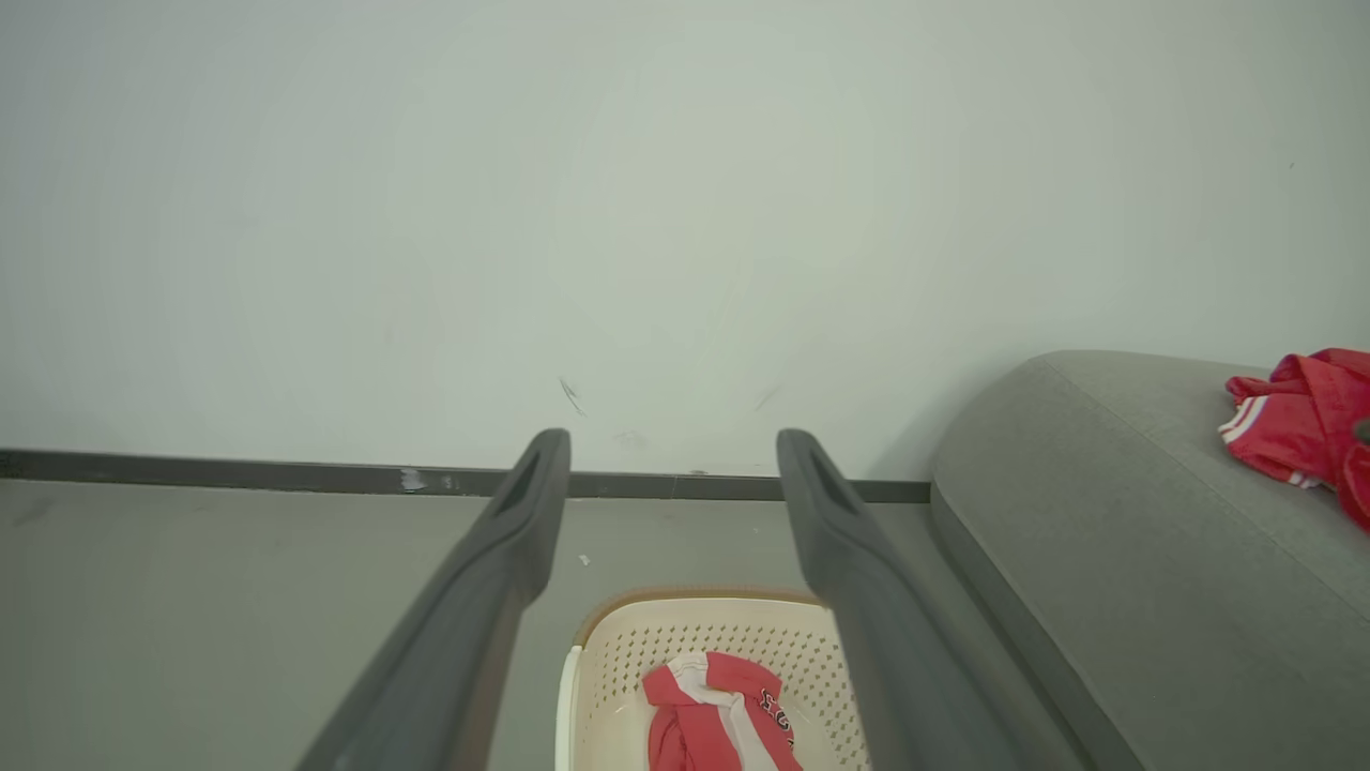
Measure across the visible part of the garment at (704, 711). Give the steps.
Actual size ≈ 12.1 cm
Opposite edges: (657, 711), (782, 711)
Size in pixels = 782 − 657 = 125 px
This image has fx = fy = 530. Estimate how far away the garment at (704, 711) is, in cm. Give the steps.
Depth = focal length × actual size ÷ size in pixels = 530 × 12.1 ÷ 125 = 51.3 cm
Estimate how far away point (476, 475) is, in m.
0.719
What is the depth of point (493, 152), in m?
0.494
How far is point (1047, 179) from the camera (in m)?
0.580
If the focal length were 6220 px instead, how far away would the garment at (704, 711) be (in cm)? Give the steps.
Depth = focal length × actual size ÷ size in pixels = 6220 × 12.1 ÷ 125 = 602.1 cm
